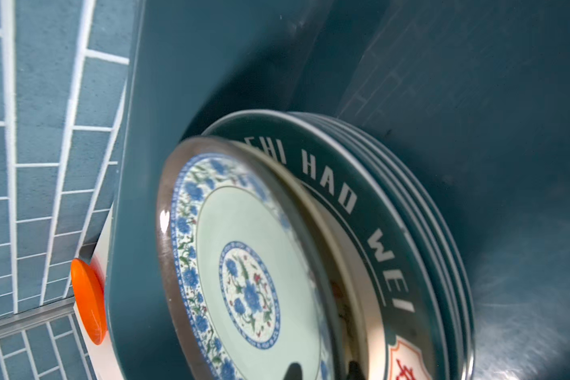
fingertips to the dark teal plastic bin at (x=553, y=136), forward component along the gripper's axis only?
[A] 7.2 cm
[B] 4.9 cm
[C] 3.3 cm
C
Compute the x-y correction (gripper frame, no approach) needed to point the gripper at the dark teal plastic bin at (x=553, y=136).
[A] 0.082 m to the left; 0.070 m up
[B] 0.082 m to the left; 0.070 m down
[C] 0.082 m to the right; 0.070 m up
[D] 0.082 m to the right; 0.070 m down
C
